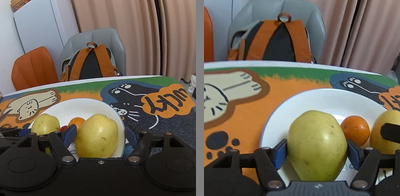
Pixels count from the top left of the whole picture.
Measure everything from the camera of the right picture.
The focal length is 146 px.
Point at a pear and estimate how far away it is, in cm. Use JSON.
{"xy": [317, 144], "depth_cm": 11.6}
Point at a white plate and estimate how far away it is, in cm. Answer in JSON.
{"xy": [319, 98], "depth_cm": 21.7}
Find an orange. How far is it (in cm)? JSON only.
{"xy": [355, 130], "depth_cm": 17.8}
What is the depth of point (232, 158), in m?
0.077
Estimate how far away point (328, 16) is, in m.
1.204
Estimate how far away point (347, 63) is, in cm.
159.1
